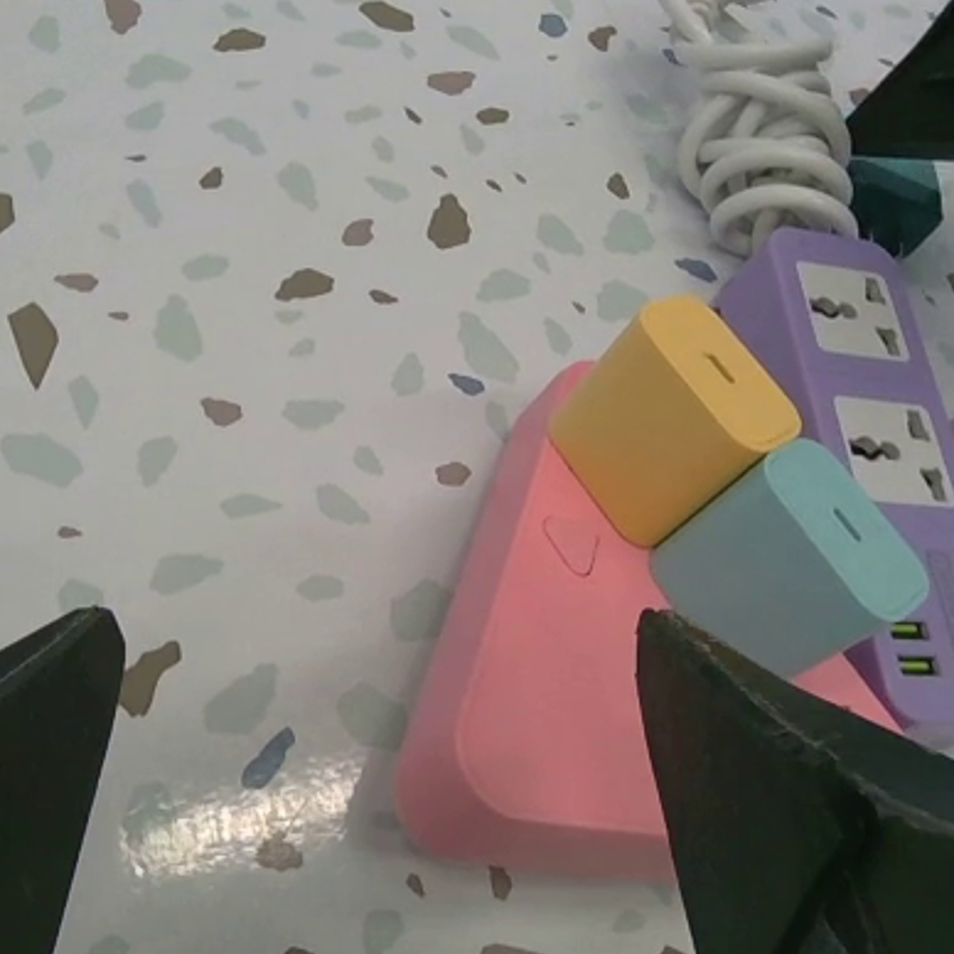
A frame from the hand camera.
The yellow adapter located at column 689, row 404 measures 0.048 meters across.
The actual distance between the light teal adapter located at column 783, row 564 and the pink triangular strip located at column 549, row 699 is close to 0.056 meters.
